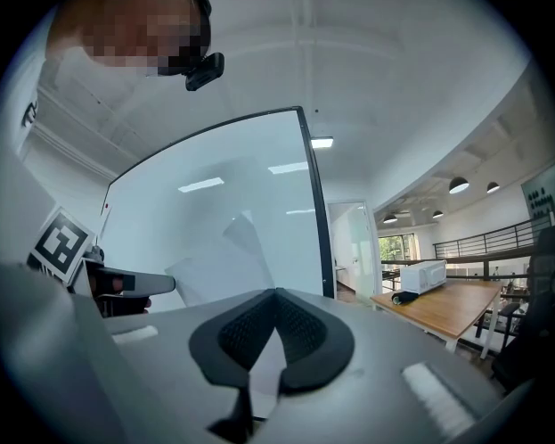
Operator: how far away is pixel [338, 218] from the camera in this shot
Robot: about 129.4 in
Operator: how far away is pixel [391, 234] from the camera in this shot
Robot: about 118.6 in
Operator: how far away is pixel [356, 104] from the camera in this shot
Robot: about 68.5 in
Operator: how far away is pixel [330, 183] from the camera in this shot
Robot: about 114.6 in
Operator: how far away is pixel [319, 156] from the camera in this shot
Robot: about 113.3 in
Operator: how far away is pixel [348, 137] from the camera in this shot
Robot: about 96.0 in
